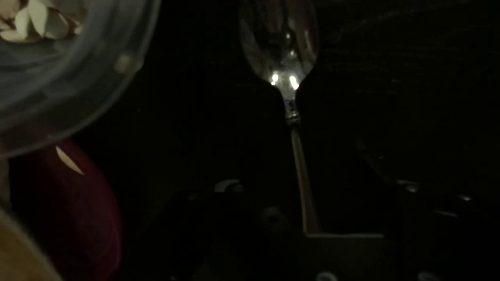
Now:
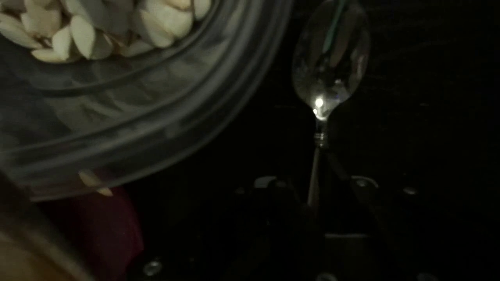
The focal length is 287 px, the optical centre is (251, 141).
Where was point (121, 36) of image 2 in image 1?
[76, 15]
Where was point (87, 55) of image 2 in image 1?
[41, 34]
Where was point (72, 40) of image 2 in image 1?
[29, 20]
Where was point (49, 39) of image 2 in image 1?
[14, 20]
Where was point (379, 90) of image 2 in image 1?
[345, 66]
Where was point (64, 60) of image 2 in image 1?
[24, 39]
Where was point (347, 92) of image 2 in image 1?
[307, 68]
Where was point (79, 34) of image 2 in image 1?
[35, 14]
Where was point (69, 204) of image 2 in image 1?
[52, 181]
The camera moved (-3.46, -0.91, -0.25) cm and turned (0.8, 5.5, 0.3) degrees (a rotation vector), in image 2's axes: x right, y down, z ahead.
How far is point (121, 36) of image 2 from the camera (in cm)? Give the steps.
Match in image 1: (76, 15)
Lens distortion: small
With the camera's turn undone = (76, 15) rotated by (-0.8, -5.5, -0.3) degrees = (36, 13)
Disparity in x = 36 − 121 = -85 px
Pixels from centre = 36 − 251 = -215 px
Depth = (focal length × move right − pixels from centre × move ahead) ÷ disparity = (287 × (-3.46) − (-215) × (-0.25)) ÷ (-85) = (-993.02 − 53.75) ÷ (-85) = -1046.77 ÷ (-85) = 12.3 cm
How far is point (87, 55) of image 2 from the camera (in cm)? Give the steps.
Match in image 1: (41, 34)
Lens distortion: small
With the camera's turn undone = (41, 34) rotated by (-0.8, -5.5, -0.3) degrees = (-4, 31)
Disparity in x = -4 − 87 = -91 px
Pixels from centre = -4 − 251 = -255 px
Depth = (focal length × move right − pixels from centre × move ahead) ÷ disparity = (287 × (-3.46) − (-255) × (-0.25)) ÷ (-91) = (-993.02 − 63.75) ÷ (-91) = -1056.77 ÷ (-91) = 11.6 cm
